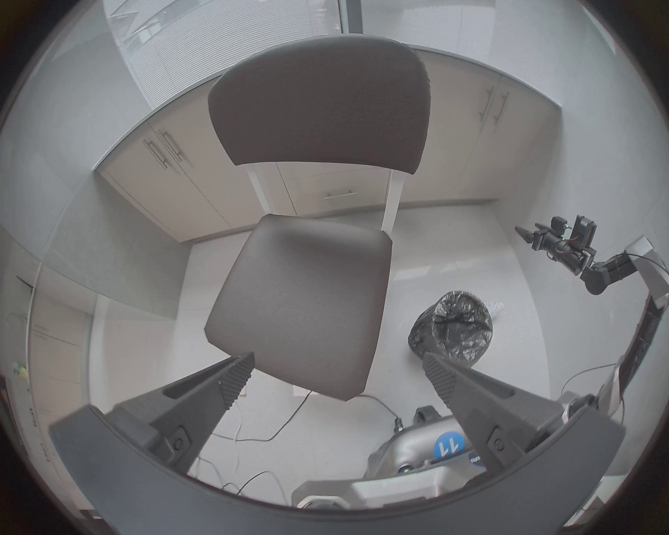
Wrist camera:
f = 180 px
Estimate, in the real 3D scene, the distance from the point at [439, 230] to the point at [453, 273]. About 10.3 inches.
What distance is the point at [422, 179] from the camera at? About 29.0 inches.
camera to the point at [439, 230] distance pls About 36.1 inches.
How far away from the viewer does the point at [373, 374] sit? About 26.2 inches.
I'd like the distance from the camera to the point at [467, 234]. About 35.1 inches.
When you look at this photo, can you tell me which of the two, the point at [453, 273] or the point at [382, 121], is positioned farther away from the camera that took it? The point at [453, 273].
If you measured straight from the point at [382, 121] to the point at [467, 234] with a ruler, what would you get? About 38.4 inches.
